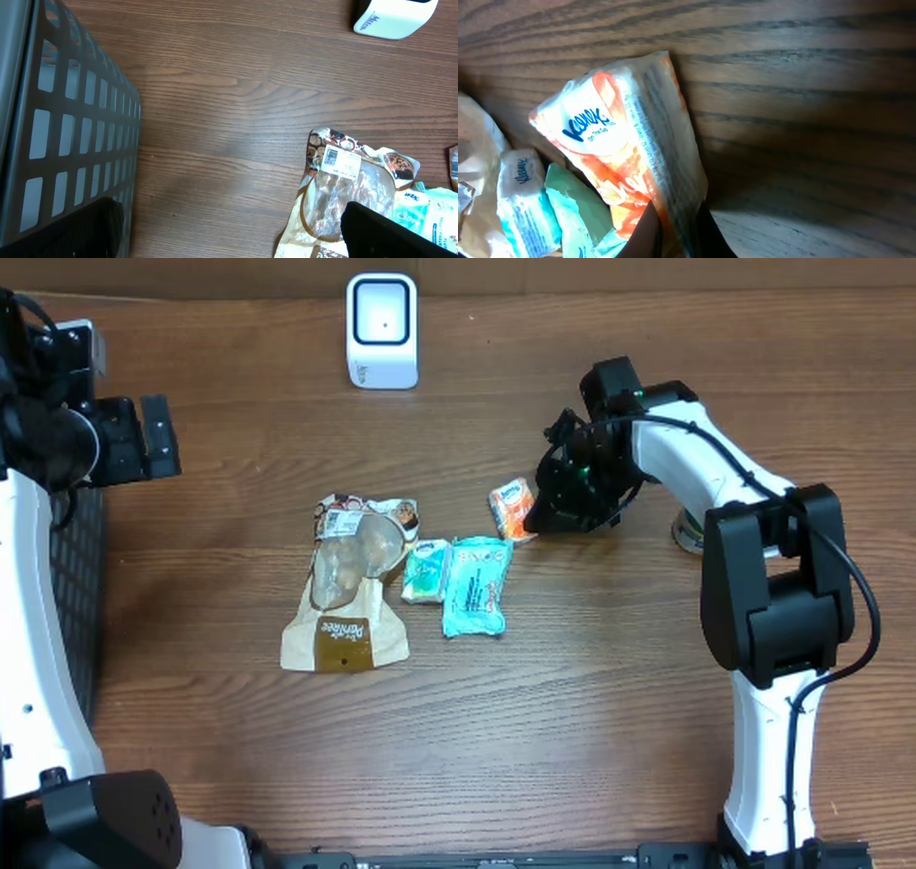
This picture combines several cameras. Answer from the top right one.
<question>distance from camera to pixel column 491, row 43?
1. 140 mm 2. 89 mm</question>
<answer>1</answer>
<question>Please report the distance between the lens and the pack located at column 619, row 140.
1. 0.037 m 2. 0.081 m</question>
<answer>2</answer>
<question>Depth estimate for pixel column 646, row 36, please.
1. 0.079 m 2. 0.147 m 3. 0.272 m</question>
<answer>1</answer>
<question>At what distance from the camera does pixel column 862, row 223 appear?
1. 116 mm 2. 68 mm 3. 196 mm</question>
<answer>2</answer>
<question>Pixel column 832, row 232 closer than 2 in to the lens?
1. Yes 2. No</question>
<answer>2</answer>
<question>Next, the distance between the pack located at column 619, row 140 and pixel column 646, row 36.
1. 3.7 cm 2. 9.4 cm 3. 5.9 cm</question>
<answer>1</answer>
